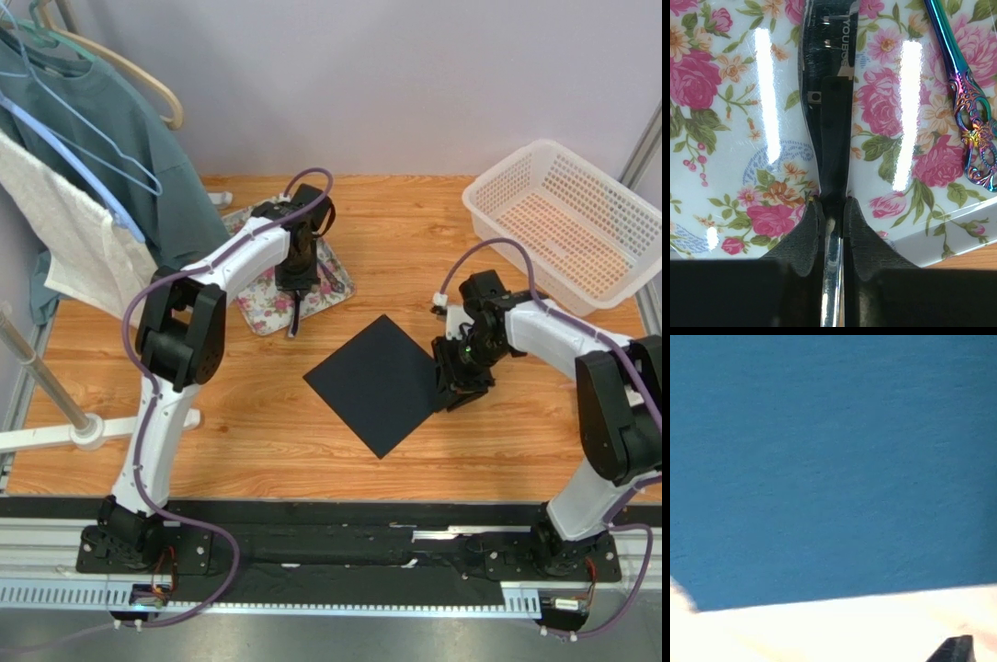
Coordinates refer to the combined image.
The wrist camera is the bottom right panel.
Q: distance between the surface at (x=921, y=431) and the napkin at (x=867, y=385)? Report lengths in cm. 1.4
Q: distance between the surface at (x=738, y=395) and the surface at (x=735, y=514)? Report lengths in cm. 4.3
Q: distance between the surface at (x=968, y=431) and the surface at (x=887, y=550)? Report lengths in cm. 4.6
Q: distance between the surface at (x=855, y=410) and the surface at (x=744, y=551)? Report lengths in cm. 7.5
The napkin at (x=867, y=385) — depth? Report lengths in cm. 13.8
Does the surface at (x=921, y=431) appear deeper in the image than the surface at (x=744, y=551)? Nope
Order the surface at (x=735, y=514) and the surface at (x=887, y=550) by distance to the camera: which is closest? surface at (x=887, y=550)
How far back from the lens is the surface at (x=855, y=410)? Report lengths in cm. 14.4
